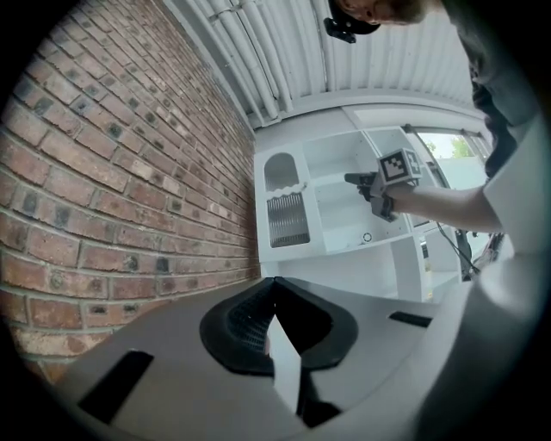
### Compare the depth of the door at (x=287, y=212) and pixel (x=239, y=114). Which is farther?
Seen from the camera, of the door at (x=287, y=212) and pixel (x=239, y=114) the further one is pixel (x=239, y=114).

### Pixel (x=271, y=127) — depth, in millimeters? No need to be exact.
The range from the camera to pixel (x=271, y=127) is 1299 mm.

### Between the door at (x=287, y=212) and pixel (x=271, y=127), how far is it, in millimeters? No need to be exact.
From pixel (x=271, y=127) to the door at (x=287, y=212) it is 1180 mm.

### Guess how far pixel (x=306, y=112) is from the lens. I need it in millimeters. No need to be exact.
Looking through the camera, pixel (x=306, y=112) is about 1166 mm away.

